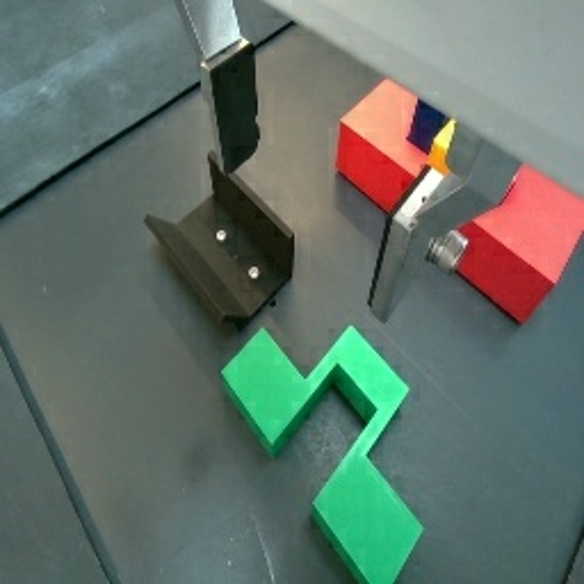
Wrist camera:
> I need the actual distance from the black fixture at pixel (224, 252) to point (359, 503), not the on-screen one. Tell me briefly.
About 0.215 meters apart.
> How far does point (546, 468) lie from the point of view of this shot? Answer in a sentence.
Its depth is about 0.279 meters.
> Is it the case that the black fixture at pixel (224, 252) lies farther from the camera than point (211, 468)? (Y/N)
Y
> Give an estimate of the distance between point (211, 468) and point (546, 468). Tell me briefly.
Just about 0.265 meters.
